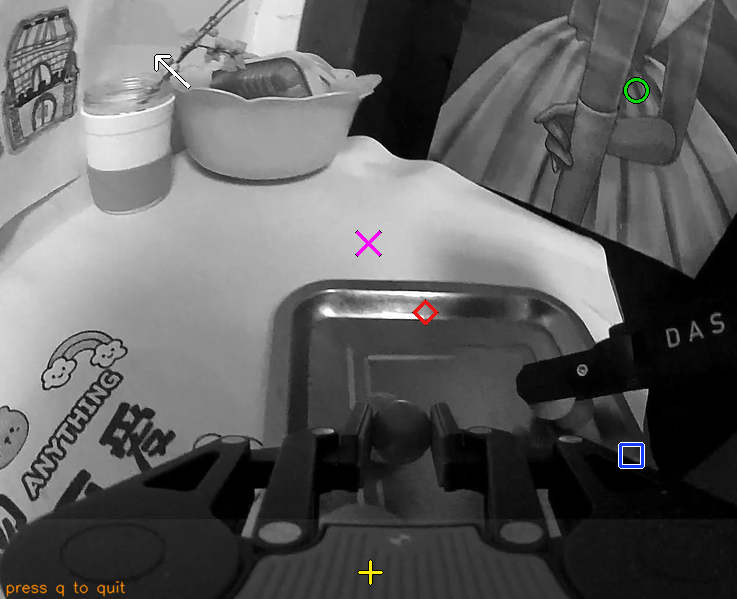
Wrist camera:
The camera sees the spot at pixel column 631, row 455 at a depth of 18.4 centimeters.
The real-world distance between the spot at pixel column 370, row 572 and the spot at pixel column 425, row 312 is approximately 22.5 centimeters.
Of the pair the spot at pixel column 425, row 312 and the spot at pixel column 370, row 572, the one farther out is the spot at pixel column 425, row 312.
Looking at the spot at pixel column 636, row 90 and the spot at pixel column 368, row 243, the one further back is the spot at pixel column 636, row 90.
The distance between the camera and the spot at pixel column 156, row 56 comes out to 31.7 centimeters.
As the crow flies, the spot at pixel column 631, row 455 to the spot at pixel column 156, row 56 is 50.9 centimeters.
